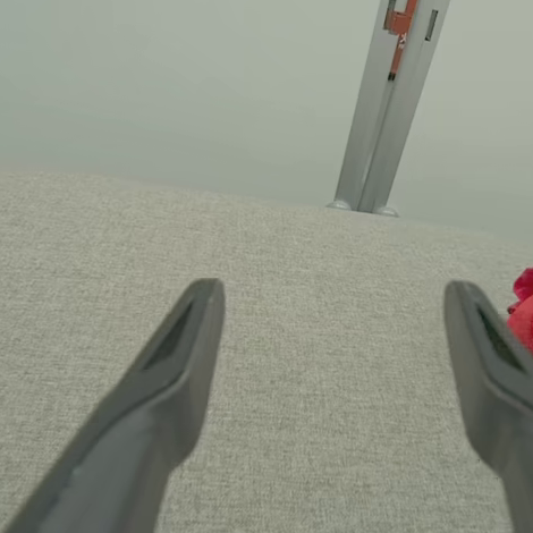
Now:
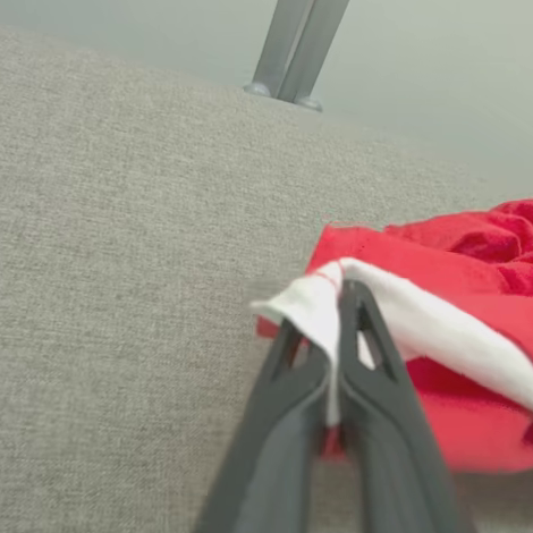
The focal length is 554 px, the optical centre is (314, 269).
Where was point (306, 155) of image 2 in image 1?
[399, 256]
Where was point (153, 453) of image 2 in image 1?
[319, 500]
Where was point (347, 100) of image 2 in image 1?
[420, 203]
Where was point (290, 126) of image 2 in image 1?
[380, 233]
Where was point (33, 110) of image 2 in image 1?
[183, 245]
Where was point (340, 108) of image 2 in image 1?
[415, 211]
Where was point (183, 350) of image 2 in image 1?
[328, 421]
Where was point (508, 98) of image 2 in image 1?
out of view
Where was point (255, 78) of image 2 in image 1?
[337, 196]
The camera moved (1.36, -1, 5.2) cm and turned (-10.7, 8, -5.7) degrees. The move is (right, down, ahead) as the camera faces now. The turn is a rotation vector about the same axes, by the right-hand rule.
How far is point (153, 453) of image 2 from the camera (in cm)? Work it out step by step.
In image 1: (319, 500)
Lens distortion: small
With the camera's turn undone = (319, 500) rotated by (10.7, -8, 5.7) degrees = (226, 384)
Parallax in x = 226 - 153 = 73 px
Pixels from centre = 226 - 314 = -88 px
Depth = (focal length · move right - pixels from centre · move ahead) / parallax = (554 · 1.36 - (-88) · 5.2) / 73 = (753.44 - (-457.6)) / 73 = 1211.04 / 73 = 16.6 cm
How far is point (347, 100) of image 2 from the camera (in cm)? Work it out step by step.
In image 1: (420, 203)
Lens distortion: small
With the camera's turn undone = (420, 203) rotated by (10.7, -8, 5.7) degrees = (355, 104)
Parallax in x = 355 - 347 = 8 px, too small to triangulate
Estimated depth ≈ 71.1 cm
